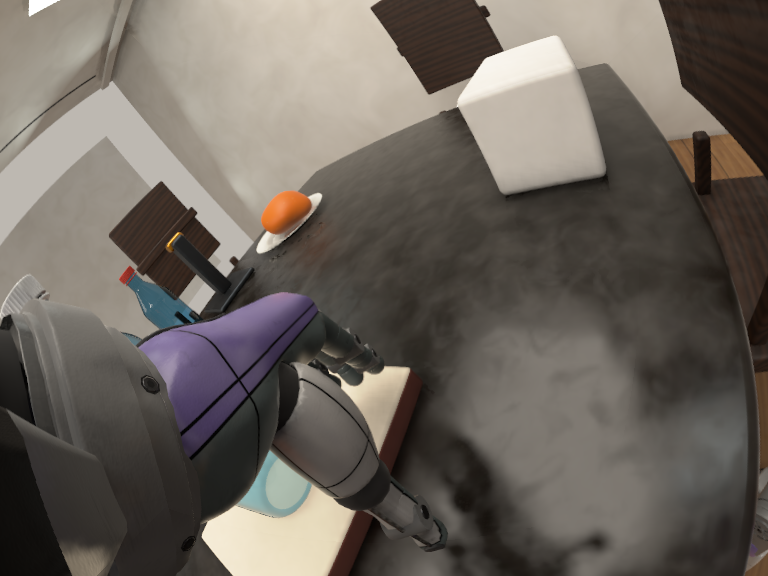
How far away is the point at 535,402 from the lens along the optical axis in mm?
185

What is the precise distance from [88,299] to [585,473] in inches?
213.17

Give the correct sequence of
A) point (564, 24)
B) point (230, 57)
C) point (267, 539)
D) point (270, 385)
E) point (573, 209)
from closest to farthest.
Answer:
1. point (270, 385)
2. point (267, 539)
3. point (573, 209)
4. point (564, 24)
5. point (230, 57)

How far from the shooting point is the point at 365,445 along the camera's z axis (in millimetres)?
92

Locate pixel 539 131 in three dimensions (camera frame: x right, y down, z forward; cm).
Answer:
(15.4, -15.4, 27.0)

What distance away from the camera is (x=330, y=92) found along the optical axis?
1914 mm

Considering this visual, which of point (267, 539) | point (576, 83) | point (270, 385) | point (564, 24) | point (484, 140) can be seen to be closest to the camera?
point (270, 385)

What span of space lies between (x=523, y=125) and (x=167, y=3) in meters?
3.133

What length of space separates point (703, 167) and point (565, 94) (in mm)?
490

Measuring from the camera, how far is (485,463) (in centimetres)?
17.6

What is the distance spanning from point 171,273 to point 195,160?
2.487m

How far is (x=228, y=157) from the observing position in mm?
2813

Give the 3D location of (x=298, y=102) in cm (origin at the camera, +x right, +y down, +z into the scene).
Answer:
(-62.7, -136.0, 205.9)

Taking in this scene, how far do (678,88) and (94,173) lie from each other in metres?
6.467

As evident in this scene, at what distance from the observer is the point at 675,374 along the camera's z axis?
135 millimetres

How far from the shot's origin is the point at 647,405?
13.7cm

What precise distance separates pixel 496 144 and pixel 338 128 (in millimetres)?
2143

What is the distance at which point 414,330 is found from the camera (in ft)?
0.968

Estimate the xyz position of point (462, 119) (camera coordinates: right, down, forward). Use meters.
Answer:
(0.174, -0.373, 0.638)

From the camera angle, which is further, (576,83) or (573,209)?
(573,209)

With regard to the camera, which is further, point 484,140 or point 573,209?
point 484,140

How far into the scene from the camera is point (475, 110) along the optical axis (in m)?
0.282

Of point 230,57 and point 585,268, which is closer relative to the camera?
point 585,268
